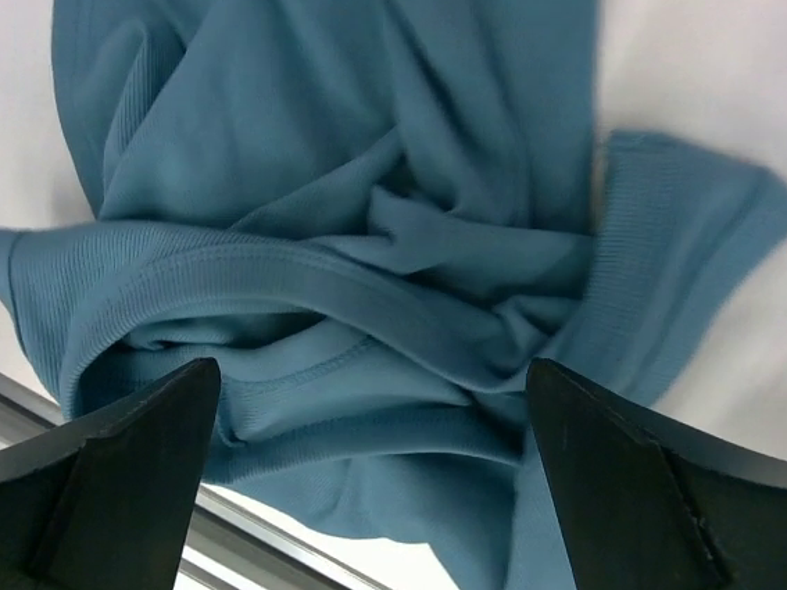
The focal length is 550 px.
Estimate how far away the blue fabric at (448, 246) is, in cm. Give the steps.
Real size: about 27.1 cm
Edges: (53, 56), (685, 361)
Size in the image = sqrt((685 - 53)^2 + (361 - 56)^2) = 702 px
Depth = focal length * real size / size in the image = 550 * 27.1 / 702 = 21.2 cm
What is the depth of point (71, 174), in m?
0.24
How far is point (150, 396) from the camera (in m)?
0.12
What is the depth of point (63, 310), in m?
0.20
